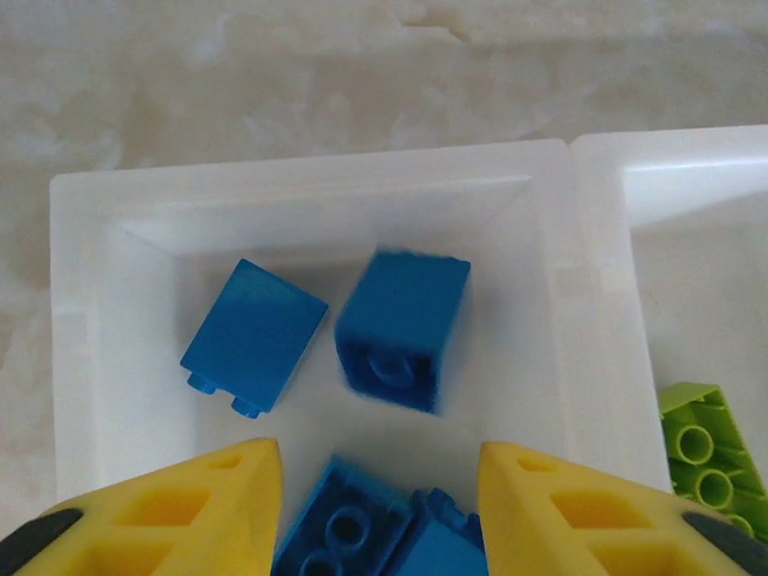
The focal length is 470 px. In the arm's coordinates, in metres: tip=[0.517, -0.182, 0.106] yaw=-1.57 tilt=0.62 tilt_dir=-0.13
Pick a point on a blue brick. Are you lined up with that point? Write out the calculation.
Blue brick: at (348, 531)
Where the gripper would land, going straight down: (357, 419)
Offset right in the image ≈ -0.004 m
Offset up in the image ≈ -0.032 m
Image right, in the arm's axes = (cos(yaw), sin(yaw)) = (cos(-1.57), sin(-1.57)) = (0.001, -1.000)
Image up, in the arm's axes = (-sin(yaw), cos(yaw)) = (1.000, 0.001)
Move = offset right · image right + offset up · image up = -0.004 · (0.001, -1.000) + (-0.032) · (1.000, 0.001) = (-0.032, 0.004) m
New position = tip + move = (0.517, -0.182) + (-0.032, 0.004) = (0.485, -0.178) m
Distance to move = √((-0.032)² + 0.004²) = 0.032 m
Lined up (within 0.02 m)? 0.032 ≥ 0.02, so no
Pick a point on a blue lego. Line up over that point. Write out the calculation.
Blue lego: at (255, 335)
Where the gripper would land, going straight down: (357, 419)
Offset right in the image ≈ -0.034 m
Offset up in the image ≈ 0.029 m
Image right, in the arm's axes = (cos(yaw), sin(yaw)) = (cos(-1.57), sin(-1.57)) = (0.001, -1.000)
Image up, in the arm's axes = (-sin(yaw), cos(yaw)) = (1.000, 0.001)
Move = offset right · image right + offset up · image up = -0.034 · (0.001, -1.000) + 0.029 · (1.000, 0.001) = (0.029, 0.034) m
New position = tip + move = (0.517, -0.182) + (0.029, 0.034) = (0.546, -0.148) m
Distance to move = √(0.029² + 0.034²) = 0.045 m
Already lined up (within 0.02 m)? 0.045 ≥ 0.02, so no
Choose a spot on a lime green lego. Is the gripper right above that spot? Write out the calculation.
Lime green lego: at (713, 471)
Where the gripper would land, going straight down: (357, 419)
Offset right in the image ≈ 0.120 m
Offset up in the image ≈ -0.015 m
Image right, in the arm's axes = (cos(yaw), sin(yaw)) = (cos(-1.57), sin(-1.57)) = (0.001, -1.000)
Image up, in the arm's axes = (-sin(yaw), cos(yaw)) = (1.000, 0.001)
Move = offset right · image right + offset up · image up = 0.120 · (0.001, -1.000) + (-0.015) · (1.000, 0.001) = (-0.015, -0.120) m
New position = tip + move = (0.517, -0.182) + (-0.015, -0.120) = (0.502, -0.302) m
Distance to move = √((-0.015)² + (-0.120)²) = 0.121 m
Lined up (within 0.02 m)? 0.121 ≥ 0.02, so no
